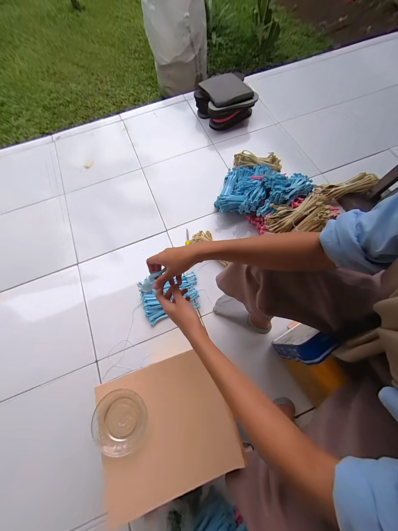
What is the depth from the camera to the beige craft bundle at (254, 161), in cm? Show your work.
Edge pixels: (233, 157), (280, 162)
True size parallel to the image plane ~ 22.5 cm
Size in the image = sqrt((280 - 233)**2 + (162 - 157)**2) = 47 px
Focal length ~ 200 px
Distance from the camera = focal length * true size / size in the image = 200 * 22.5 / 47 = 95.7 cm
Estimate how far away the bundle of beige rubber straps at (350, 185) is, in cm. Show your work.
Edge pixels: (312, 194), (376, 175)
True size parallel to the image plane ~ 27.8 cm
Size in the image = sqrt((376 - 312)**2 + (194 - 175)**2) = 67 px
Distance from the camera = focal length * true size / size in the image = 200 * 27.8 / 67 = 83.0 cm
